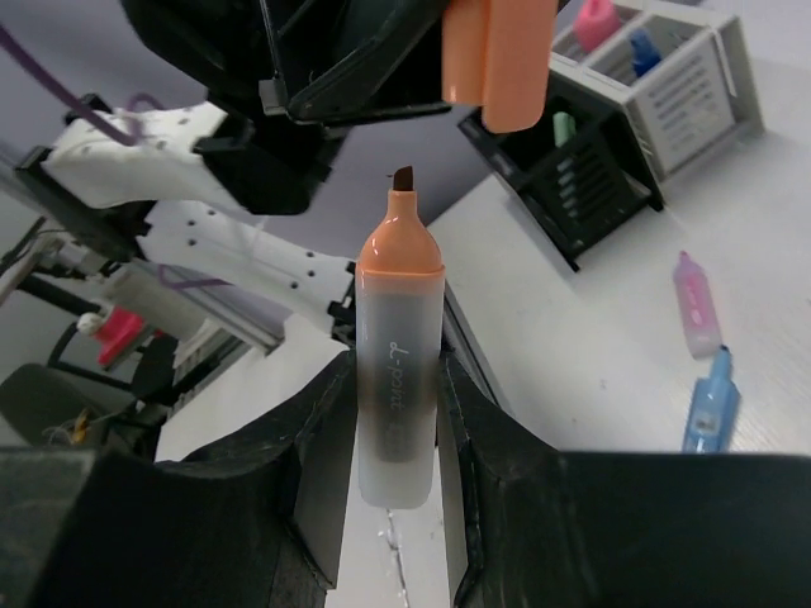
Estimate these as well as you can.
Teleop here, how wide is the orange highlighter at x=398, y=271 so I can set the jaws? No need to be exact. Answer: 23 mm.
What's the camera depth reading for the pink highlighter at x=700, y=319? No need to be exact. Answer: 394 mm.
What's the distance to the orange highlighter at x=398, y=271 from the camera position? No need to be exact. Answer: 128 mm.
